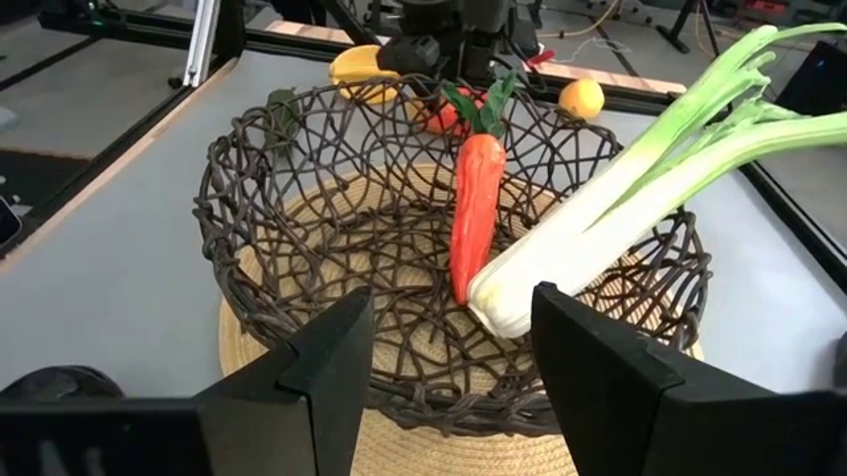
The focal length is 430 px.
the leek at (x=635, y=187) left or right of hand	Right.
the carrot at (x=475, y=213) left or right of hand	Right.
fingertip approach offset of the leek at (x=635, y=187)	18.0 cm.
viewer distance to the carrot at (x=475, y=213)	31.3 cm.
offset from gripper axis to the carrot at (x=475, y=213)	2.9 cm to the right, 4.1 cm down.
